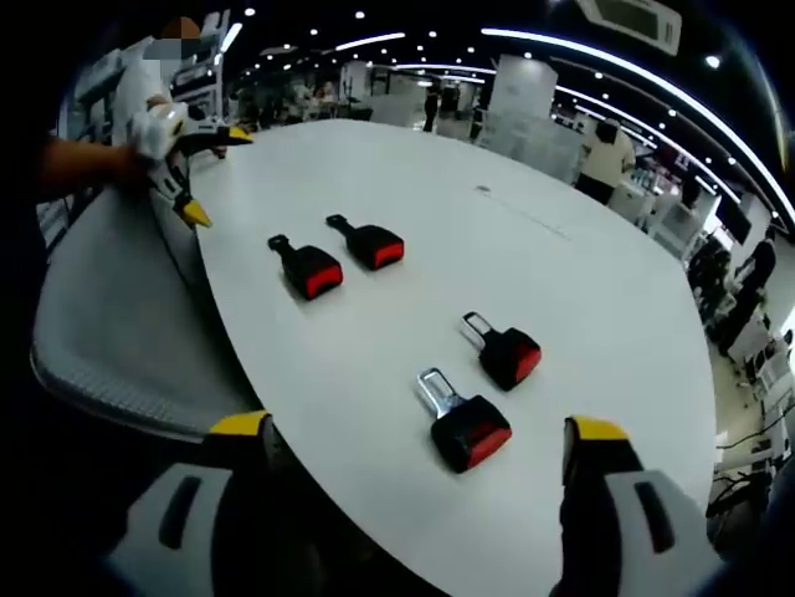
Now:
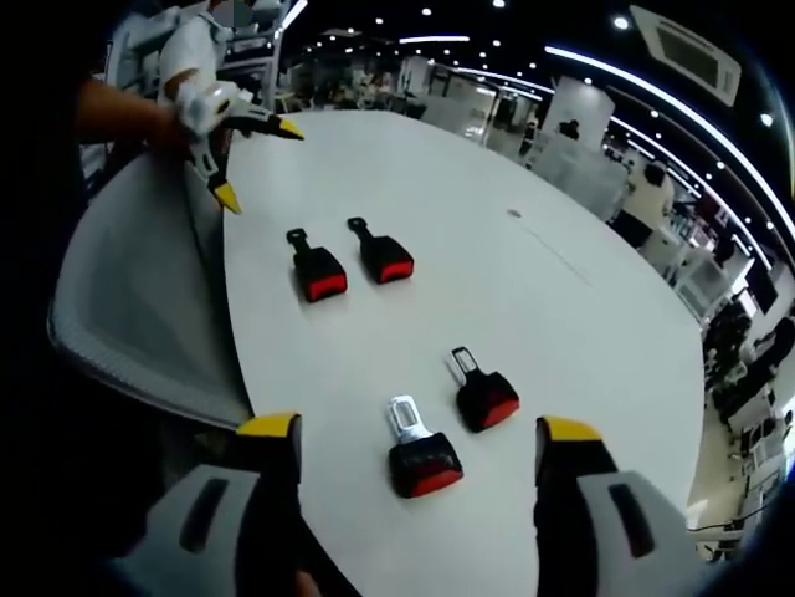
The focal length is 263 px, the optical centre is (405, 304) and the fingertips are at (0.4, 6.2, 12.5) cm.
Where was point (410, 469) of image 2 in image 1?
[461, 438]
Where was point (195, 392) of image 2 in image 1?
[202, 406]
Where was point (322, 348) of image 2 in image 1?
[330, 340]
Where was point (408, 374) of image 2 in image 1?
[424, 349]
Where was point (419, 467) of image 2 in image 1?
[469, 433]
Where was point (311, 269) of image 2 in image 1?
[302, 268]
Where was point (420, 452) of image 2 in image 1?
[465, 417]
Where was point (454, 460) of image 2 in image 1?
[501, 420]
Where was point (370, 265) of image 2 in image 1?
[360, 255]
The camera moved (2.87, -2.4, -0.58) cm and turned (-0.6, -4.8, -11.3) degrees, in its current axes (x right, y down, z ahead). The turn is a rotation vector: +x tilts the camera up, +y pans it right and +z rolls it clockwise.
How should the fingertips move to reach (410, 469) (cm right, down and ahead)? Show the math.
Match in image 1: (461, 438)
Lens distortion: significant, but it mostly cancels in the depth
Corrected for the turn = (461, 438) rotated by (0.6, 4.8, 11.3) degrees = (456, 447)
Disparity in x = 456 - 410 = 46 px
Pixels from centre = 456 - 405 = 51 px
Depth = (focal length × move right - pixels from centre × move ahead) / disparity = (263 × 2.87 - 51 × (-0.58)) / 46 = (754.81 - (-29.58)) / 46 = 784.39 / 46 = 17.1 cm
Right of the camera ≈ 0.4 cm
Down from the camera ≈ 12.5 cm
From the fingertips = (right, down, depth) - fingertips = (0.4, 12.5, 17.1) - (0.4, 6.2, 12.5) = (0.0, 6.3, 4.6) cm
Would closing now pinch that exact spot? no
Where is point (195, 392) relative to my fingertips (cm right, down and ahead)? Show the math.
Match in image 1: (202, 406)
Lens distortion: too large to triangulate
Depth by eye ≈ 15.3 cm
Right of the camera ≈ -16.9 cm
Down from the camera ≈ 7.1 cm
From the fingertips = (right, down, depth) - fingertips = (-16.9, 7.1, 15.3) - (0.4, 6.2, 12.5) = (-17.3, 0.9, 2.8) cm
Would closing now pinch that exact spot? no
